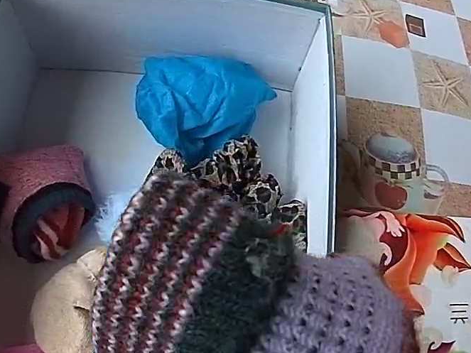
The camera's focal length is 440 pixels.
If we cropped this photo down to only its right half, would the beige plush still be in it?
no

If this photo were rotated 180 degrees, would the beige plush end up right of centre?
yes

